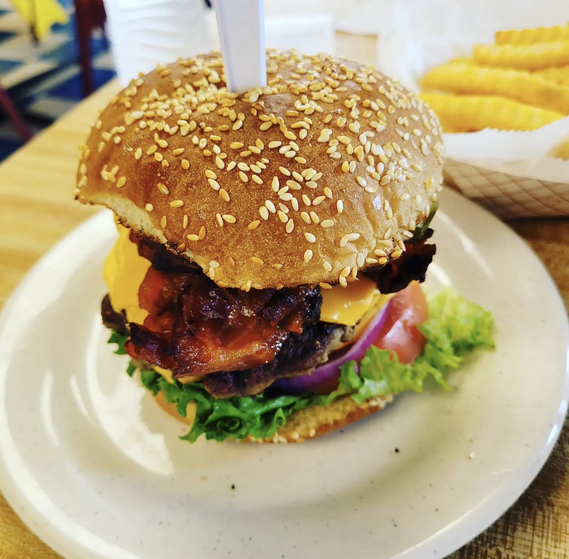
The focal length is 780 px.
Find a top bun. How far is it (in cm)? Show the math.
Position in the image: (267, 167)
Edge pixels: (82, 159), (441, 176)
Apparent size = sqrt((441 - 82)**2 + (176 - 159)**2) = 359 px
True size ~ 11.1 cm
Distance from the camera = focal length * true size / apparent size = 780 * 11.1 / 359 = 24.1 cm
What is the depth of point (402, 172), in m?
0.243
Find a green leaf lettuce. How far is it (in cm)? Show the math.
Position in the image: (370, 380)
Edge pixels: (182, 415), (490, 335)
Apparent size = sqrt((490 - 182)**2 + (415 - 335)**2) = 318 px
True size ~ 11.1 cm
Distance from the camera = focal length * true size / apparent size = 780 * 11.1 / 318 = 27.2 cm
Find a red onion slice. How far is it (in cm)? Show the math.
Position in the image: (334, 364)
Edge pixels: (284, 393), (391, 299)
Apparent size = sqrt((391 - 284)**2 + (393 - 299)**2) = 142 px
True size ~ 5.1 cm
Distance from the camera = focal length * true size / apparent size = 780 * 5.1 / 142 = 28.0 cm
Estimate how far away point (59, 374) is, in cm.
29.2
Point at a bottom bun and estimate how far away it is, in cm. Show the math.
Position in the image: (303, 417)
Edge pixels: (165, 410), (392, 400)
Apparent size = sqrt((392 - 165)**2 + (410 - 400)**2) = 227 px
True size ~ 8.0 cm
Distance from the camera = focal length * true size / apparent size = 780 * 8.0 / 227 = 27.5 cm
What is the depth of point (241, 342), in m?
0.252
